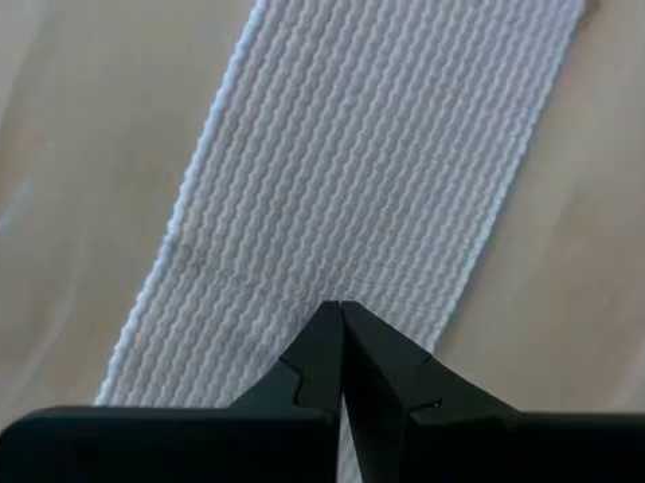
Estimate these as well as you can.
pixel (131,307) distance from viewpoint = 0.091 m
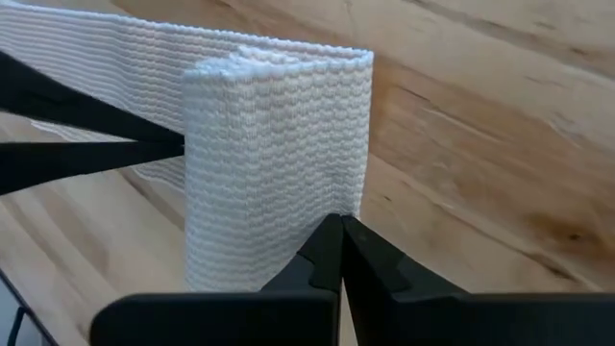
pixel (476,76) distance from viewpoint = 0.083 m
